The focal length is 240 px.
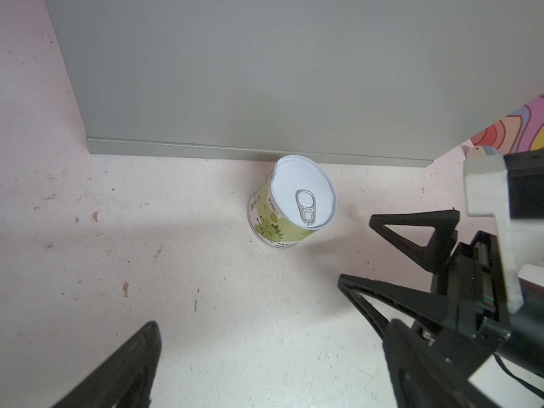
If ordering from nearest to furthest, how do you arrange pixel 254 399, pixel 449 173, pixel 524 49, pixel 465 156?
pixel 254 399 → pixel 524 49 → pixel 449 173 → pixel 465 156

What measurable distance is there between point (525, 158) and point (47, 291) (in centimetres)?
31.9

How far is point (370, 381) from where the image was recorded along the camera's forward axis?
25.1 cm

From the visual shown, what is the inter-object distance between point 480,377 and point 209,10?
0.480 m

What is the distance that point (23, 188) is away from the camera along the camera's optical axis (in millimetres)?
191

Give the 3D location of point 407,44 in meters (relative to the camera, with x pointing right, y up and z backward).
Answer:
(0.113, 0.125, -0.198)

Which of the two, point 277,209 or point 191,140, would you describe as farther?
point 191,140

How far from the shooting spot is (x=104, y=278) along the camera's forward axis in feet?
0.626

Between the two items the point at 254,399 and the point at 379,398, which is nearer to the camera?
the point at 254,399

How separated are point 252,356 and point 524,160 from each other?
23.2 cm

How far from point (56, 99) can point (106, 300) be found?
0.186 m

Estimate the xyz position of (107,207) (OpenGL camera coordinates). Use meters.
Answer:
(-0.145, -0.003, -0.211)

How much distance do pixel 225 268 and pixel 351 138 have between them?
0.217 metres

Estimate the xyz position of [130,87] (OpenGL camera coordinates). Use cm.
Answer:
(-10.4, 8.0, -17.5)

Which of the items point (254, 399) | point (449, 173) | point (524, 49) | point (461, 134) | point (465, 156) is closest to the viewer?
point (254, 399)

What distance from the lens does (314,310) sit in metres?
0.256

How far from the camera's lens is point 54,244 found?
0.610 feet

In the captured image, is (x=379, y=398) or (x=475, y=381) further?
(x=475, y=381)

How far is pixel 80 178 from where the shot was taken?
210 millimetres

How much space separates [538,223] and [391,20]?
15.6cm

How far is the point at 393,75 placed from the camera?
0.226 m

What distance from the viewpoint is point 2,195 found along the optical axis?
18.4 centimetres

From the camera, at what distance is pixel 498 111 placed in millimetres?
342
